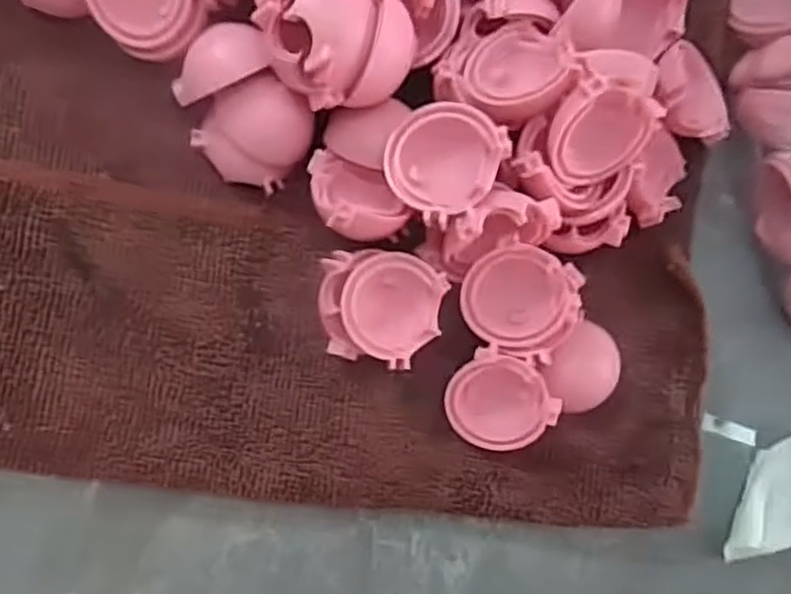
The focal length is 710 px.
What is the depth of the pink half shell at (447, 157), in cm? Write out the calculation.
Edge pixels: (480, 111), (406, 206)
Actual span ≈ 3.2 cm
Span in pixels = √((480 − 406)² + (206 − 111)²) = 120 px
Distance = focal length × actual span / span in pixels = 710 × 3.2 / 120 = 18.9 cm
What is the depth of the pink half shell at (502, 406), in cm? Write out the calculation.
Edge pixels: (462, 366), (537, 440)
Actual span ≈ 3.2 cm
Span in pixels = √((537 − 462)² + (440 − 366)²) = 105 px
Distance = focal length × actual span / span in pixels = 710 × 3.2 / 105 = 21.6 cm
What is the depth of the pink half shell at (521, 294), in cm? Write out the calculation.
Edge pixels: (458, 302), (582, 302)
Actual span ≈ 3.6 cm
Span in pixels = 582 − 458 = 124 px
Distance = focal length × actual span / span in pixels = 710 × 3.6 / 124 = 20.6 cm
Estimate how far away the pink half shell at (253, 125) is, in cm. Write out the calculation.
Edge pixels: (298, 95), (222, 180)
Actual span ≈ 3.2 cm
Span in pixels = √((298 − 222)² + (180 − 95)²) = 114 px
Distance = focal length × actual span / span in pixels = 710 × 3.2 / 114 = 19.9 cm
